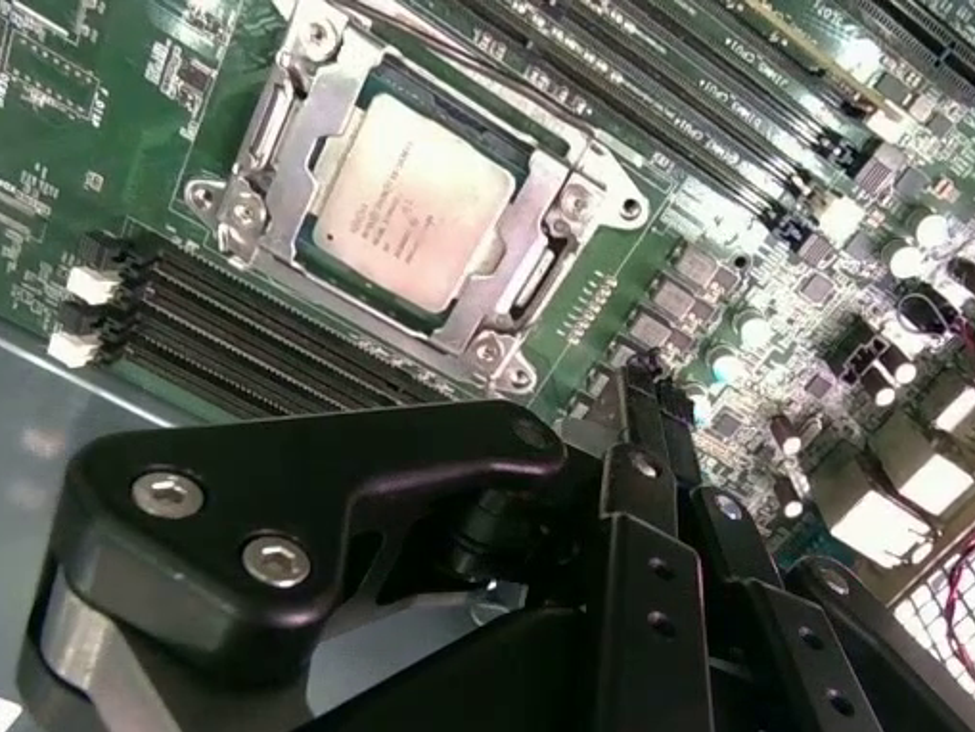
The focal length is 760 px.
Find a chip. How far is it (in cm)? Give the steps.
Position in the image: (408, 204)
Opposite edges: (339, 165), (487, 250)
Apparent size = sqrt((487 - 339)**2 + (250 - 165)**2) = 171 px
Physical size ~ 4.0 cm
Depth = focal length * physical size / apparent size = 760 * 4.0 / 171 = 17.8 cm
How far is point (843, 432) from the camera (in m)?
0.223
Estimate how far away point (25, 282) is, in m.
0.205
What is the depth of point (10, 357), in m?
0.205
